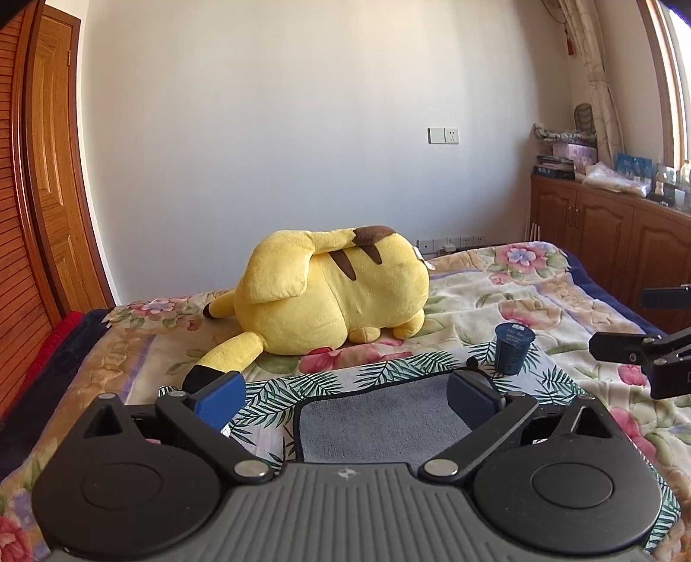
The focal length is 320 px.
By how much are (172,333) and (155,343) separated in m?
0.052

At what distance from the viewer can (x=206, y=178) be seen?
1.281 metres

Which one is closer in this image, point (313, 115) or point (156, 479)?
point (156, 479)

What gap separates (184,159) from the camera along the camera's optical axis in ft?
4.018

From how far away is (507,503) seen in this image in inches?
1.80

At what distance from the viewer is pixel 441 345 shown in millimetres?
558

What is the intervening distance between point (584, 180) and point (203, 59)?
1.798 m

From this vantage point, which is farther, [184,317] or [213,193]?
[213,193]

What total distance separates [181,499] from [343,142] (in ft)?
4.809

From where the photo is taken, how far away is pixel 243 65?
3.559 ft

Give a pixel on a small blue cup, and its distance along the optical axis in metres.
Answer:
(511, 348), 0.413 metres

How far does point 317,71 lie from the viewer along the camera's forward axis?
3.781 ft

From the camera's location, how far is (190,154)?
121.9cm

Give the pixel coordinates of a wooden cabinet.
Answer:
(613,242)

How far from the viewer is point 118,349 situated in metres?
0.535

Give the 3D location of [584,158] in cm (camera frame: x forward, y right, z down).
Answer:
(115.3, 115.8, -69.3)

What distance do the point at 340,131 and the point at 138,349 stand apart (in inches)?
46.82

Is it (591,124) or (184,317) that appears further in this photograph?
(591,124)

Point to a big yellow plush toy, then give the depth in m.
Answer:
[328, 294], 0.549 m

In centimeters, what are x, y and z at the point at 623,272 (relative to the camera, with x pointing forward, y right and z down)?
(95.8, 113.3, -11.2)
